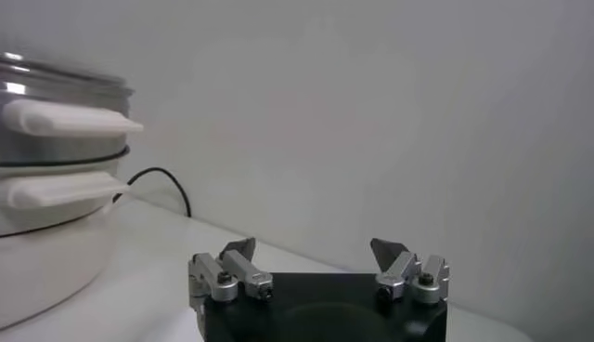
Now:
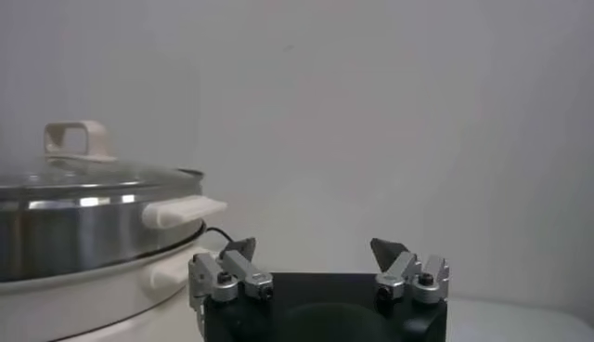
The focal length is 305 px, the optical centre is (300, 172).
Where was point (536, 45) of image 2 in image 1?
[562, 22]
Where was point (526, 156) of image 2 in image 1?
[516, 151]
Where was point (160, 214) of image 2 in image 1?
[25, 113]
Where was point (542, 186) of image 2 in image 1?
[524, 188]
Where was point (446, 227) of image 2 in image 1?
[411, 213]
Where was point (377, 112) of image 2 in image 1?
[363, 71]
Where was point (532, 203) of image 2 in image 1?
[509, 204]
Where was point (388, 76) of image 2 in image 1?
[384, 31]
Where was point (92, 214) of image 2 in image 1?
out of view
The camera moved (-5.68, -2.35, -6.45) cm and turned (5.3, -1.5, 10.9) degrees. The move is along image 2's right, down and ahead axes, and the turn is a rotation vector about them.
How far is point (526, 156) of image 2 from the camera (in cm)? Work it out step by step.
In image 1: (516, 151)
Lens distortion: small
Corrected for the turn = (516, 151) rotated by (-5.3, 1.5, -10.9) degrees = (521, 137)
Disparity in y = 137 - 156 = -19 px
Pixels from centre = 137 - 172 = -35 px
Depth = (focal length × move down - pixels from centre × move ahead) / disparity = (305 × (-2.35) - (-35) × (-6.45)) / (-19) = (-716.75 - 225.75) / (-19) = -942.5 / (-19) = 49.6 cm
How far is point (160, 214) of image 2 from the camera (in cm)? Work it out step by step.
In image 1: (25, 113)
Lens distortion: small
Corrected for the turn = (25, 113) rotated by (-5.3, 1.5, -10.9) degrees = (37, 193)
Disparity in x = 37 - 160 = -123 px
Pixels from centre = 37 - 300 = -263 px
Depth = (focal length × move right - pixels from centre × move ahead) / disparity = (305 × (-5.68) - (-263) × (-6.45)) / (-123) = (-1732.4 - 1696.35) / (-123) = -3428.75 / (-123) = 27.9 cm
